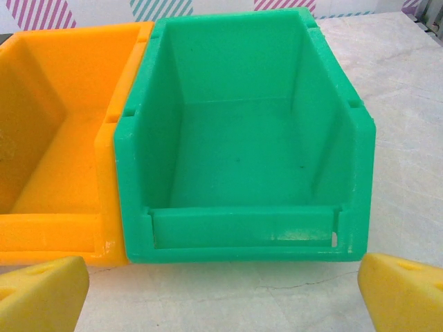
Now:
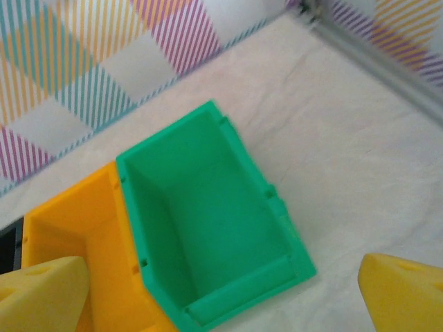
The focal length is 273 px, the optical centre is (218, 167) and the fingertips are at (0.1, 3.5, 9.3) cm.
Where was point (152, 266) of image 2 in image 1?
[137, 122]
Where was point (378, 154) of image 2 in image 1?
out of view
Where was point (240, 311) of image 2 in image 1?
[223, 256]
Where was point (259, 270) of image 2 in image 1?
[281, 208]
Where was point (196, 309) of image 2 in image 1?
[164, 219]
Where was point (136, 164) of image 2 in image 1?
[175, 41]
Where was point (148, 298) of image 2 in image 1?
[108, 157]
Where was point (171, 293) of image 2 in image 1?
[142, 177]
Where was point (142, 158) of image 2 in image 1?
[188, 34]
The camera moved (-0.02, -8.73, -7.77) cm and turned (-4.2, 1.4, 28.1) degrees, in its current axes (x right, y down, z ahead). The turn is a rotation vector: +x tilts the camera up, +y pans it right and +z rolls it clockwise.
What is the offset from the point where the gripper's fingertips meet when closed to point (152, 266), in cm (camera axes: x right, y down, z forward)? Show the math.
Same point in image 1: (137, 122)
Lens distortion: small
With the camera's turn undone = (137, 122) rotated by (4.2, -1.4, -28.1) degrees = (112, 148)
Shift in y = 148 - 266 = -118 px
Pixels from centre = 148 - 167 = -19 px
Depth = (focal length · move down - pixels from centre · move ahead) / shift = (273 · (-8.73) - (-19) · (-7.77)) / (-118) = (-2383.29 - 147.63) / (-118) = -2530.92 / (-118) = 21.4 cm
Right of the camera = (x - centre x) · depth / focal length = (152 - 218) · 21.4 / 273 = -5.2 cm
Down from the camera = (y - centre y) · depth / focal length = (266 - 167) · 21.4 / 273 = 7.8 cm
Offset = (right, down, depth) - fingertips = (-5.2, 7.8, 21.4) - (0.1, 3.5, 9.3) = (-5.3, 4.3, 12.1) cm
Between the fingers? no
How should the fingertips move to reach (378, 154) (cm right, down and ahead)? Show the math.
Same point in image 1: out of view, so can't triangulate
Estimated depth ≈ 27.2 cm
Right of the camera ≈ 16.2 cm
Down from the camera ≈ -1.3 cm
Offset = (right, down, depth) - fingertips = (16.2, -1.3, 27.2) - (0.1, 3.5, 9.3) = (16.1, -4.8, 17.9) cm
Between the fingers? no
